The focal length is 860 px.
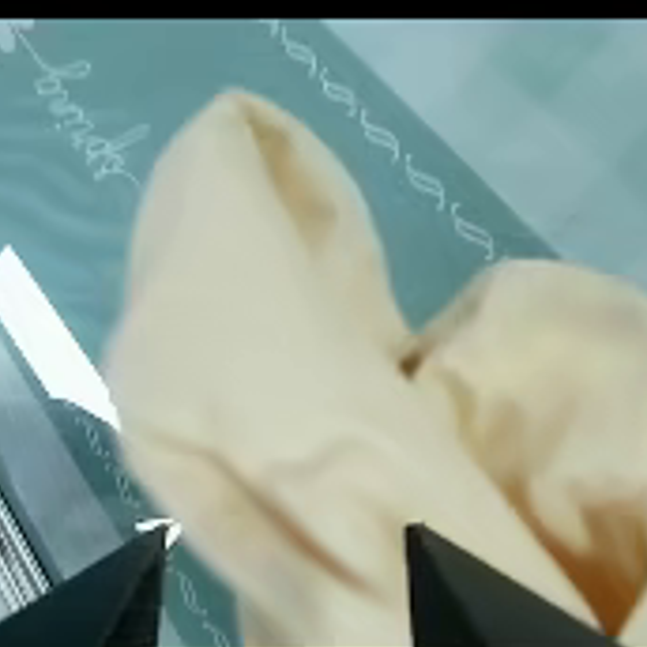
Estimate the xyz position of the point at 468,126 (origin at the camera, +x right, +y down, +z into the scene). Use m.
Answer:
(0.064, -0.088, 0.394)

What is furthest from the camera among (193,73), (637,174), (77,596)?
(193,73)

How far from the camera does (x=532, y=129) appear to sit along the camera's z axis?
1.248 ft

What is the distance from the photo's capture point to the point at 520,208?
1.241 ft

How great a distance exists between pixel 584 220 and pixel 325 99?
0.470 feet

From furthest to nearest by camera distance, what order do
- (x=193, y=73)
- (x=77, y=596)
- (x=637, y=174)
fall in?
(x=193, y=73)
(x=637, y=174)
(x=77, y=596)

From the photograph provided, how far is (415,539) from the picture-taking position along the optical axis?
0.186 meters

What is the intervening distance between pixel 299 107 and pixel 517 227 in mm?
132

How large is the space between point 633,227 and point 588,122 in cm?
4.9

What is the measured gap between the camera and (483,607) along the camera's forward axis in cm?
14.8

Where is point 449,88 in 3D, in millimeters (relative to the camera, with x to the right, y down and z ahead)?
(57, -106, 401)

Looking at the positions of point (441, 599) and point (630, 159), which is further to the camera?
point (630, 159)

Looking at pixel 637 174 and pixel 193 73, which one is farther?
pixel 193 73

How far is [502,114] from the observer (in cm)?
38.7

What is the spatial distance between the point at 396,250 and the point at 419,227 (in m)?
0.015

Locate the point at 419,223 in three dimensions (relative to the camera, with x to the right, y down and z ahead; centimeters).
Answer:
(4.3, -4.5, 40.0)

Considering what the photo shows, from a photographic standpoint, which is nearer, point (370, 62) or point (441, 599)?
point (441, 599)

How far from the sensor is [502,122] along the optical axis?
0.387 metres

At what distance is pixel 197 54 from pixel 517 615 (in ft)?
1.308

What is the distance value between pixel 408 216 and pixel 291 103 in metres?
0.091

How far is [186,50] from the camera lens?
48.0 cm

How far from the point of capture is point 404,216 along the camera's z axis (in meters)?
0.404

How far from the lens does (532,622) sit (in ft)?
0.460
